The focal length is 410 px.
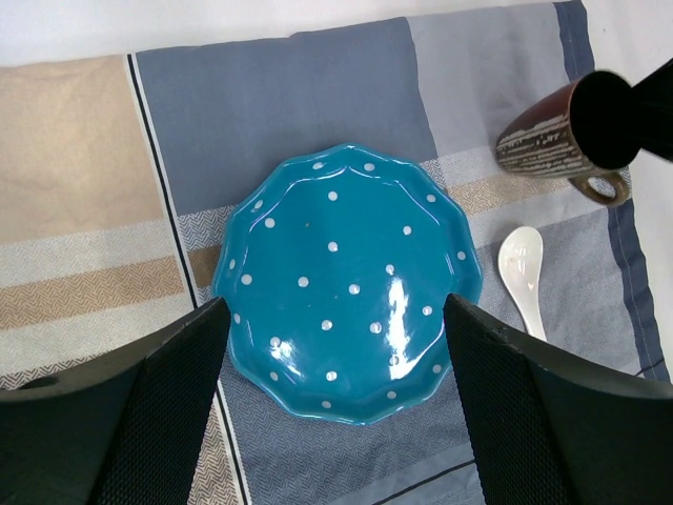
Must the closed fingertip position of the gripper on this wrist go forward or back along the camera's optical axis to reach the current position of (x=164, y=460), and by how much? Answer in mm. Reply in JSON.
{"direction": "back", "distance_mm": 54}

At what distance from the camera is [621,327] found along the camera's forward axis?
370mm

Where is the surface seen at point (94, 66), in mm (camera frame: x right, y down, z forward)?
(-164, -126, 270)

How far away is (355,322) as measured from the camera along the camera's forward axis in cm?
30.4

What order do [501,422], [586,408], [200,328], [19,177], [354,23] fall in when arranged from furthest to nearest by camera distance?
[354,23]
[19,177]
[200,328]
[501,422]
[586,408]

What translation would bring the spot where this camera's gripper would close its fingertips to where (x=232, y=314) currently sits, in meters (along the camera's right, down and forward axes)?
(-0.071, 0.022, 0.129)

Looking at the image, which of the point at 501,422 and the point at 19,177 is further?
the point at 19,177

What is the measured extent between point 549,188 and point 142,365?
362 millimetres

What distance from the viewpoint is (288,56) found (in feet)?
0.997

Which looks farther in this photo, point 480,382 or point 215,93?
point 215,93

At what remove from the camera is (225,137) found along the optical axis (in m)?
0.289

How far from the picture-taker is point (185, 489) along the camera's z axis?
0.108 metres

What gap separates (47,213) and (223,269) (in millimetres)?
116

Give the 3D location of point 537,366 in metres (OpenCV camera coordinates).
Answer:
(0.040, 0.023, 0.083)

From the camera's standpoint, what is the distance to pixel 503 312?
0.341m

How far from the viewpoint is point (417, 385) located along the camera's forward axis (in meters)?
0.305

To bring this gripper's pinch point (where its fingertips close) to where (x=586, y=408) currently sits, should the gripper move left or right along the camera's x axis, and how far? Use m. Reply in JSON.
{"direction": "right", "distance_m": 0.041}

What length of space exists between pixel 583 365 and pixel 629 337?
0.361 meters

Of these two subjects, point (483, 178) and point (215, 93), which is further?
point (483, 178)

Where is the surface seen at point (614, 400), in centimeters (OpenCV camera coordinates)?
(3.9, 2.1, 5.8)

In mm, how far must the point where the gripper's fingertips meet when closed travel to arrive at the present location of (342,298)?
154

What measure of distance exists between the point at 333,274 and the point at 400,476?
6.27 inches

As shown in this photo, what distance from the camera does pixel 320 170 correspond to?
0.297 metres

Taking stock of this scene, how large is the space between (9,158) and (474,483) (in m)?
0.398

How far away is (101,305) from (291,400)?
0.458 feet

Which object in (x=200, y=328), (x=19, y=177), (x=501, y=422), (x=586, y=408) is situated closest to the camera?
(x=586, y=408)

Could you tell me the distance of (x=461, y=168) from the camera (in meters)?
0.337
